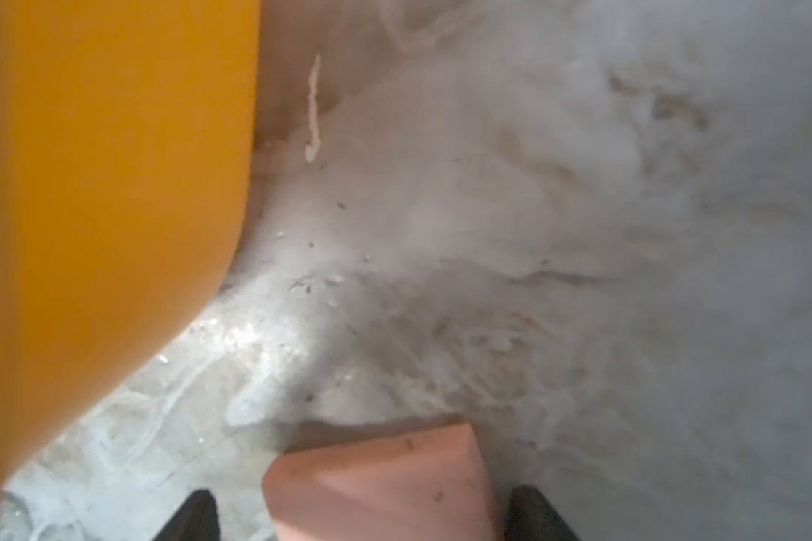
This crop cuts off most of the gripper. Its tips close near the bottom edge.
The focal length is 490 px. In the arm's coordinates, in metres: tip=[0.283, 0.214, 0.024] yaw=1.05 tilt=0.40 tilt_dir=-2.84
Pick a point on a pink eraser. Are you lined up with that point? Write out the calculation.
Pink eraser: at (382, 510)
Spot straight below the gripper: (367, 515)
Gap right in the image: about 0.003 m
Gap up in the image: about 0.001 m
Image right, in the arm's axes = (cos(yaw), sin(yaw)) = (cos(1.05), sin(1.05)) = (0.498, 0.867)
Image up, in the arm's axes = (-sin(yaw), cos(yaw)) = (-0.867, 0.498)
Move = gap right * image right + gap up * image up = 0.003 * (0.498, 0.867) + 0.001 * (-0.867, 0.498) = (0.001, 0.003) m
Target = tip + move = (0.283, 0.214) + (0.001, 0.003) = (0.284, 0.217) m
Length of the move = sqrt(0.001^2 + 0.003^2) = 0.003 m
Lined up (within 0.02 m)? 0.003 < 0.02, so yes
